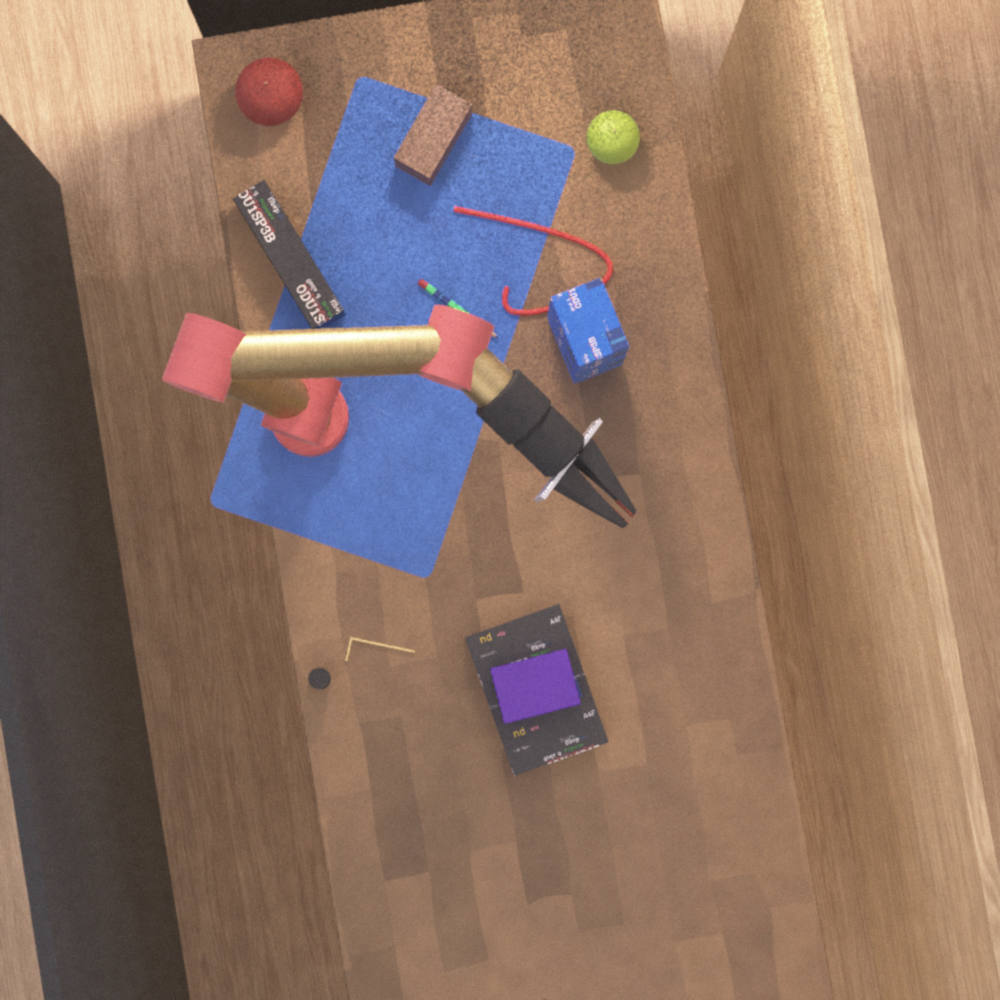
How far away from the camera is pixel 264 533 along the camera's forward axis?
13.352 feet

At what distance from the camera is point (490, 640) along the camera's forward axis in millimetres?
3275

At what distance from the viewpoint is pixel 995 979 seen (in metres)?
2.992

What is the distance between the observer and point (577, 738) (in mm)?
3267

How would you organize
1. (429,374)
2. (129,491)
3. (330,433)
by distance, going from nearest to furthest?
(429,374), (330,433), (129,491)

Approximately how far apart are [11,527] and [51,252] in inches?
33.23

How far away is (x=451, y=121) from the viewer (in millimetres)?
3293

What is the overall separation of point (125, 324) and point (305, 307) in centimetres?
87.1

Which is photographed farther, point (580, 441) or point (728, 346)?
point (728, 346)

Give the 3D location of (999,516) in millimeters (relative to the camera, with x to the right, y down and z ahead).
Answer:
(758, 25, 4076)

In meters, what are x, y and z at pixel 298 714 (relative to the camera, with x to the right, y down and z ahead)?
(-0.304, 0.323, 4.050)

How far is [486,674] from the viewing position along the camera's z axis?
327.2 cm

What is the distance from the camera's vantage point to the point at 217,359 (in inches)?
116.80

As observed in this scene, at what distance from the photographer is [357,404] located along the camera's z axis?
10.901 ft

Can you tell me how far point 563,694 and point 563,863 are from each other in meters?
0.213

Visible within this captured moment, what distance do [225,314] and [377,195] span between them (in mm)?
804

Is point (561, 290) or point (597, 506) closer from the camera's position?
point (597, 506)
